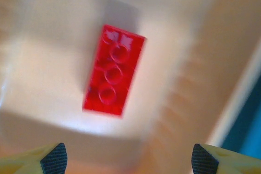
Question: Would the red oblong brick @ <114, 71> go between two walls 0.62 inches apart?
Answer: No

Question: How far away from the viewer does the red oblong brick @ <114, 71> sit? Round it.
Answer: 5 inches

